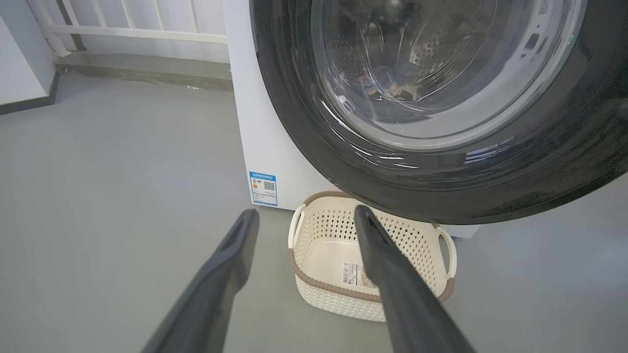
At what distance from the camera does the surface at (197,250) appear?
About 54.6 cm.
Depth to the surface at (293,97), please.
About 39.7 cm.
Which one is less deep in the scene, the surface at (270,75) or the surface at (90,49)?
The surface at (270,75).
Not the pixel distance, the real one: how far is the surface at (472,322) from the surface at (197,250)?
About 59.5 cm.
Depth estimate for the surface at (246,121), please.
About 47.3 cm.
